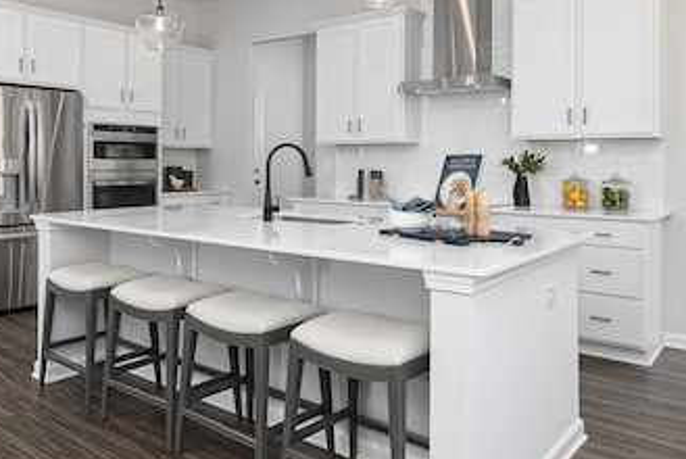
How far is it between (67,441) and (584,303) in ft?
9.98

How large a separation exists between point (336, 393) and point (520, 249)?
100 cm

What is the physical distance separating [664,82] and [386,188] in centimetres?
233

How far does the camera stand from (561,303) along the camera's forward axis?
2572 millimetres

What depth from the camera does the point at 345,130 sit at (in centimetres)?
537

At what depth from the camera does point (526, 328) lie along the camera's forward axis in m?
2.25

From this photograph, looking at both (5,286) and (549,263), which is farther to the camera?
(5,286)

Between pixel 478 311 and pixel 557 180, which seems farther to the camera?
pixel 557 180

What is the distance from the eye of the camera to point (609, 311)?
3.94 metres

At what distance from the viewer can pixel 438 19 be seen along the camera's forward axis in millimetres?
4878

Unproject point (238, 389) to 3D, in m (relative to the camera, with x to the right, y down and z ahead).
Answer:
(-0.46, 0.69, 2.76)

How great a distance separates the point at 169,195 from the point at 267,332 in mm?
4261

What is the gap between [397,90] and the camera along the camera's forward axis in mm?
5077

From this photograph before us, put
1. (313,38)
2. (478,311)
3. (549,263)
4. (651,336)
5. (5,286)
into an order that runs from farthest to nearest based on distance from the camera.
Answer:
(313,38) → (5,286) → (651,336) → (549,263) → (478,311)

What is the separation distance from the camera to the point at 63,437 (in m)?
2.74

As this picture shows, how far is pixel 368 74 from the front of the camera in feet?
17.1

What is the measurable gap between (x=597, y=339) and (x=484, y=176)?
4.99ft

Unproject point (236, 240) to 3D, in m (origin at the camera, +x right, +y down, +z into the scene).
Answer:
(-0.42, 0.04, 2.38)

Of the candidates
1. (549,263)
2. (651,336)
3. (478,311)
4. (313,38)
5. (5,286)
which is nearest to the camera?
(478,311)

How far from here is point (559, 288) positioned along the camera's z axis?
254 centimetres

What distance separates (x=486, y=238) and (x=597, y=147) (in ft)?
8.31

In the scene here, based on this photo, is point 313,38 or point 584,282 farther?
point 313,38

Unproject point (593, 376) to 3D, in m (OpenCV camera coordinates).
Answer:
(1.41, 0.81, 3.72)
